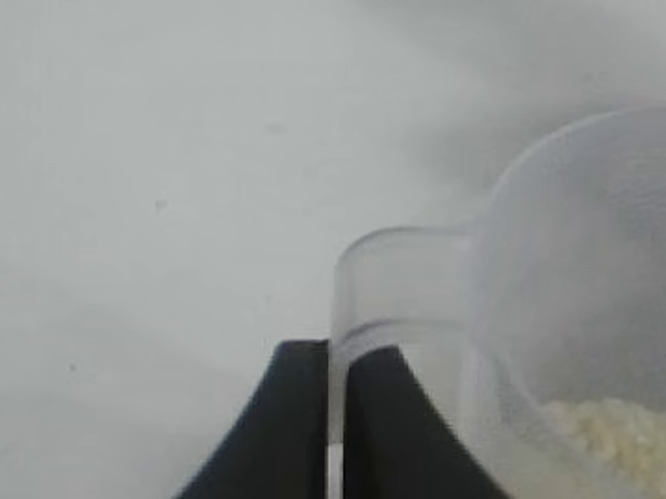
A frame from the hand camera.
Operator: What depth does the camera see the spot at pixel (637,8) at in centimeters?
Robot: about 43.2 cm
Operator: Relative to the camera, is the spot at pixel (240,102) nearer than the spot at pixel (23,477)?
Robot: no
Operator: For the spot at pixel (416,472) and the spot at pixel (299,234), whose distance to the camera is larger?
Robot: the spot at pixel (299,234)
